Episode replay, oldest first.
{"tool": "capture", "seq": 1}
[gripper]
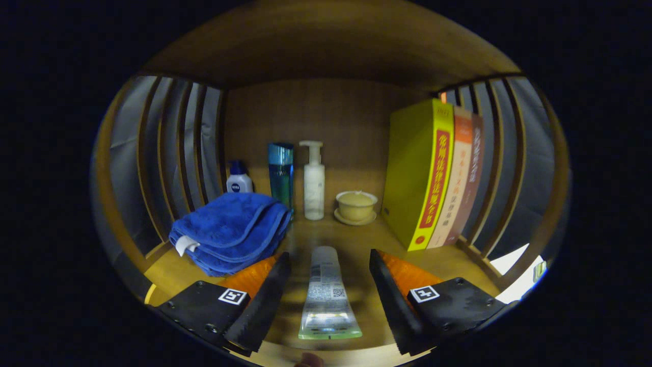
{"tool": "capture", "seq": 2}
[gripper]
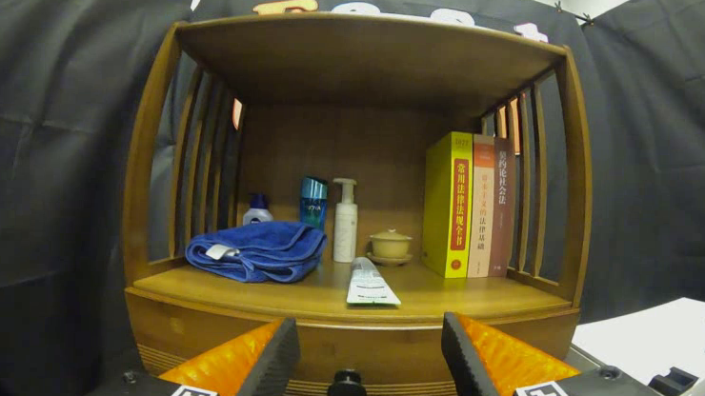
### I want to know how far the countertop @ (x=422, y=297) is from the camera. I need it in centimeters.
36.9 centimeters

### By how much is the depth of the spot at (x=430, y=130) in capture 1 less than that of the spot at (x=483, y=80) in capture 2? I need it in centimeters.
26.9 centimeters

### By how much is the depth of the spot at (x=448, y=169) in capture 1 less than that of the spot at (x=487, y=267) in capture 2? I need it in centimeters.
29.0 centimeters

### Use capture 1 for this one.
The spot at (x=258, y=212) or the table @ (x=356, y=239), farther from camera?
the table @ (x=356, y=239)

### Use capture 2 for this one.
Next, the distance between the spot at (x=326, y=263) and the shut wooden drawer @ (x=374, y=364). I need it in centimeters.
31.4 centimeters

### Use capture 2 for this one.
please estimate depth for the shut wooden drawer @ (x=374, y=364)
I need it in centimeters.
26.8 centimeters

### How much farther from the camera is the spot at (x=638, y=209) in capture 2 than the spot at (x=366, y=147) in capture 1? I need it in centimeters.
64.8 centimeters

